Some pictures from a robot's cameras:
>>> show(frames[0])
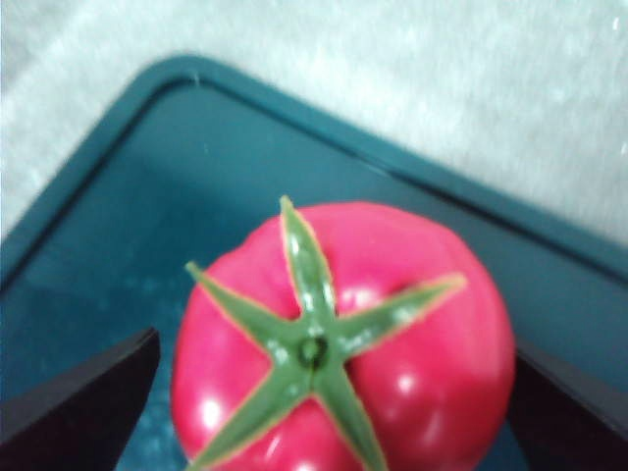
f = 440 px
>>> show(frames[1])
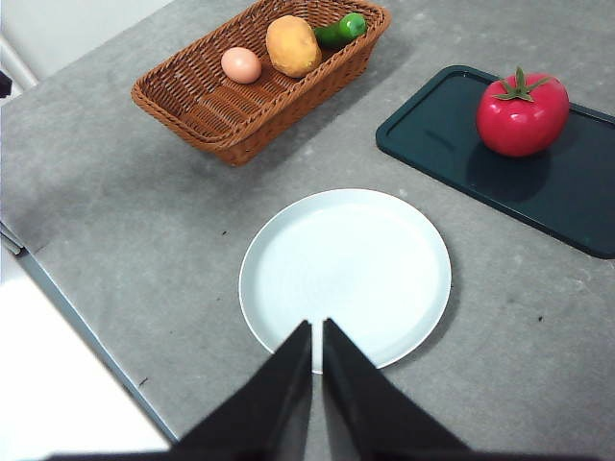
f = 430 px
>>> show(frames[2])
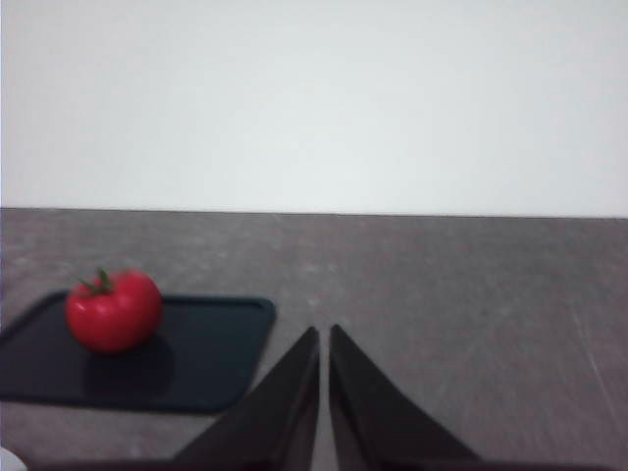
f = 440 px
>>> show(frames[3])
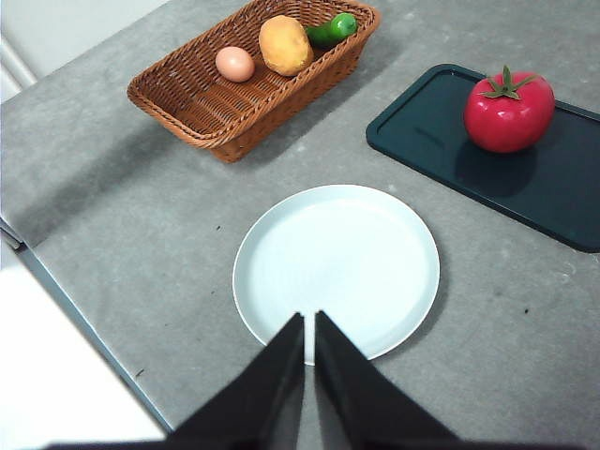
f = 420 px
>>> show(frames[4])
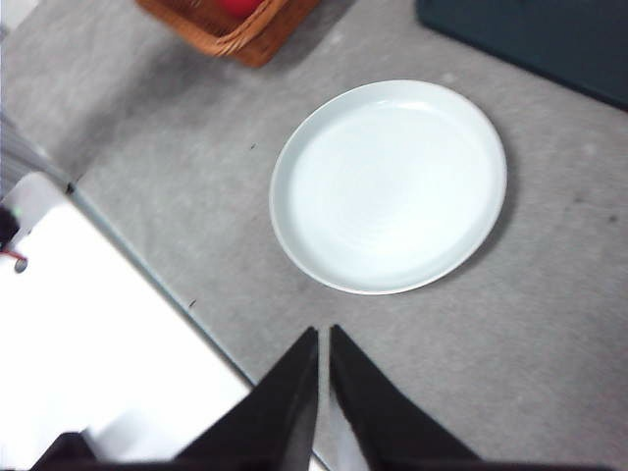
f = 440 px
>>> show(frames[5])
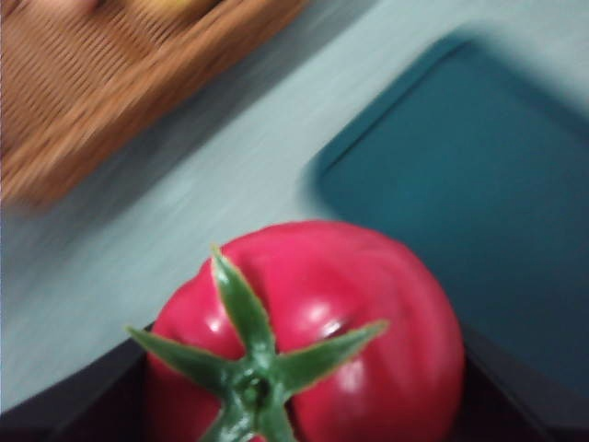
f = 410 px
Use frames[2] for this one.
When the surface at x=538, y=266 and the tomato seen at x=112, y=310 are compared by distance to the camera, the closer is the tomato seen at x=112, y=310.
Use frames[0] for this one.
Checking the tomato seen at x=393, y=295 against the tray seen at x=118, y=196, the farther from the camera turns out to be the tray.
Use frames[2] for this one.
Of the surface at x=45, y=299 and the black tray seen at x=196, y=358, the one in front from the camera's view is the black tray seen at x=196, y=358.
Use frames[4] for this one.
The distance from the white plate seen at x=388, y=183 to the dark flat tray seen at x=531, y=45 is 16.0cm.
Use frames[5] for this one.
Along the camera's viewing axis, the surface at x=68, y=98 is 28.3cm out.
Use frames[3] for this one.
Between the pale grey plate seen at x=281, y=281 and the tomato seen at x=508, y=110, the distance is 26.2cm.
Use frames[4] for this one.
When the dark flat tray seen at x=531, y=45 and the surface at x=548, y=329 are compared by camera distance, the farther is the dark flat tray seen at x=531, y=45.
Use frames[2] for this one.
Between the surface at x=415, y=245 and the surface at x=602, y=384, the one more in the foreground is the surface at x=602, y=384.
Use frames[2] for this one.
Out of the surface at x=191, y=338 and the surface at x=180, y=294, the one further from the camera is the surface at x=180, y=294.
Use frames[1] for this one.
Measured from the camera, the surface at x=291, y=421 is 8.5cm away.
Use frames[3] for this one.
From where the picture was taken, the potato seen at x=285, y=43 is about 52.3cm away.
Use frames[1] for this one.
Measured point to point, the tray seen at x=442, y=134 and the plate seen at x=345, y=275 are 19.9cm apart.
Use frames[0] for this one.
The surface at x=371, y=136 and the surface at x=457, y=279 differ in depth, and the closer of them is the surface at x=457, y=279.
